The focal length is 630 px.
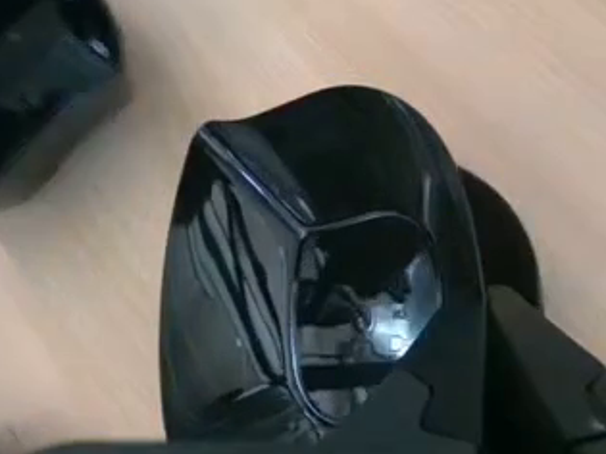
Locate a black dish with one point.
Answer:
(324, 270)

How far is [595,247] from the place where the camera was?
19.5 cm

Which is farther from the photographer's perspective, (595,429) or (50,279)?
(50,279)

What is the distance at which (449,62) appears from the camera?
0.762 feet

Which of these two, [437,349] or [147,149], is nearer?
[437,349]

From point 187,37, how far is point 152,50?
1.8 centimetres

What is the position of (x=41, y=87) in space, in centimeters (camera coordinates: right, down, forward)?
(-9.3, -5.1, 24.6)

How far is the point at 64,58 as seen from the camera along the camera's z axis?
245mm

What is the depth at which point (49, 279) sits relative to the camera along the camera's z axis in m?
0.295

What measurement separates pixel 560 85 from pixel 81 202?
210 millimetres

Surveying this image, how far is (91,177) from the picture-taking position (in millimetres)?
296

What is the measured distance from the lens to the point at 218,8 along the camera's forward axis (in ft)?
0.927

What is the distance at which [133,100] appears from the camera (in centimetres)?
29.3

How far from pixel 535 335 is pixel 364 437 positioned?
0.034 meters

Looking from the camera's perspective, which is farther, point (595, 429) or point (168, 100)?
point (168, 100)

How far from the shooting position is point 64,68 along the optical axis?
0.244m

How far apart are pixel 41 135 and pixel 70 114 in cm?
1.2

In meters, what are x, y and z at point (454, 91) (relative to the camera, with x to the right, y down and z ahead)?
(0.058, -0.052, 0.230)
